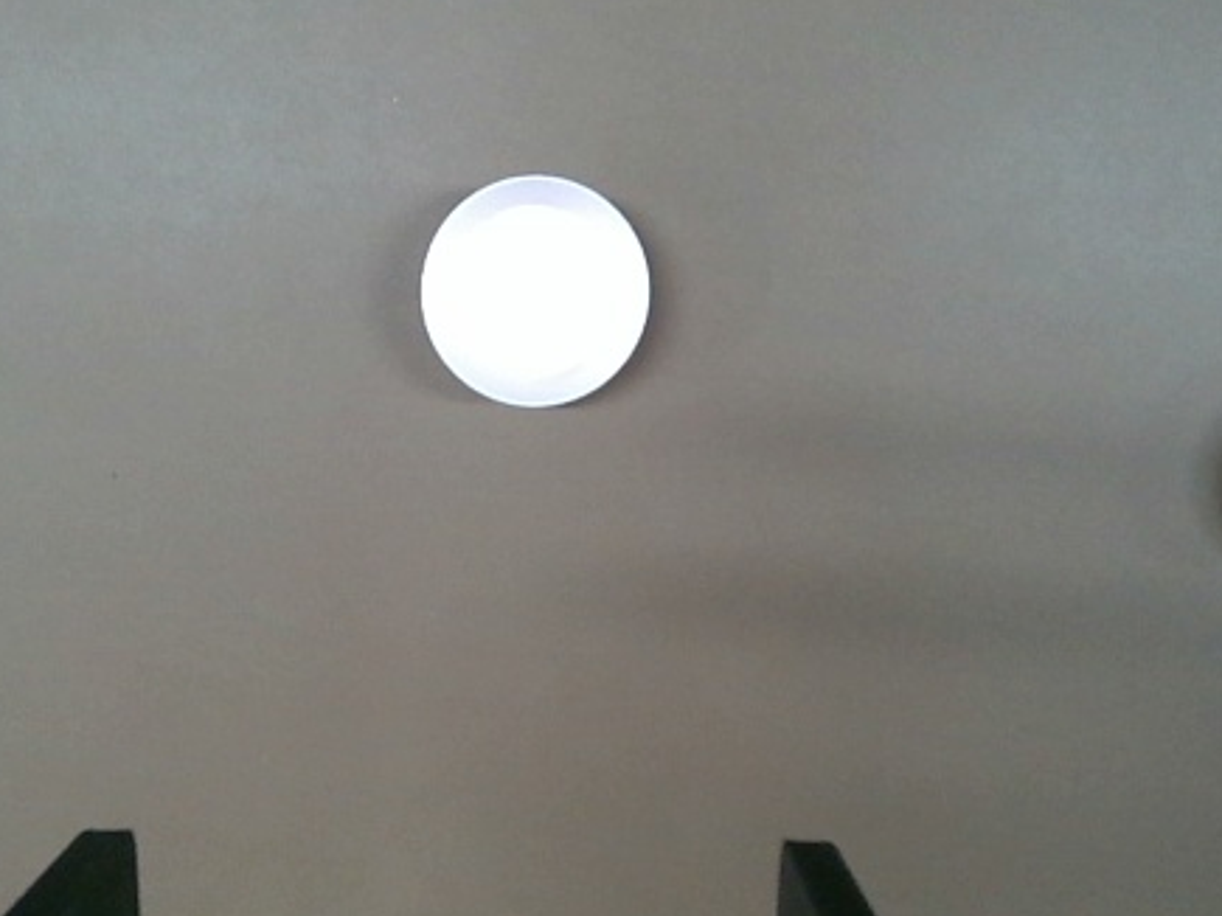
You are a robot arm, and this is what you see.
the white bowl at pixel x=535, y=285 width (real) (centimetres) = 12.2
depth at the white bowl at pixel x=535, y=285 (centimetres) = 60.6
